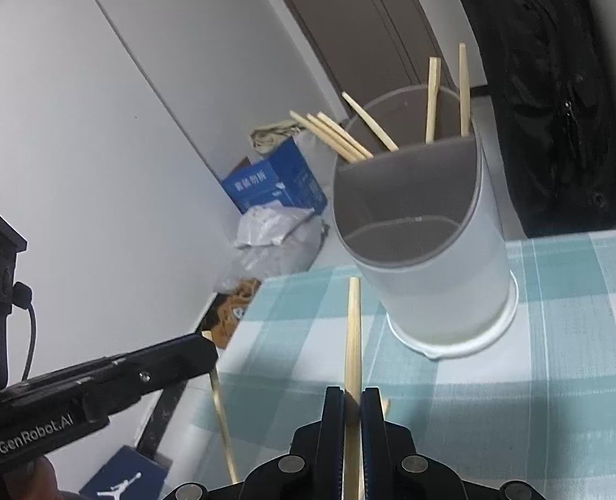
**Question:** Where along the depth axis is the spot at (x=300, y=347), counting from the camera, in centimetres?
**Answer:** 32.5 centimetres

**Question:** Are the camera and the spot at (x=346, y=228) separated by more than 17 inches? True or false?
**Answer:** false

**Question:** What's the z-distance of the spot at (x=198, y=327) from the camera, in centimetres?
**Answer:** 119.2 centimetres

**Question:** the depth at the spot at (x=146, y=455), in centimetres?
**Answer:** 87.0 centimetres

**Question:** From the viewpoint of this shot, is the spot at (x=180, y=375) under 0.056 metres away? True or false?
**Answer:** false

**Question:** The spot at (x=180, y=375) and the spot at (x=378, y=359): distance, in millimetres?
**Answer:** 181 millimetres

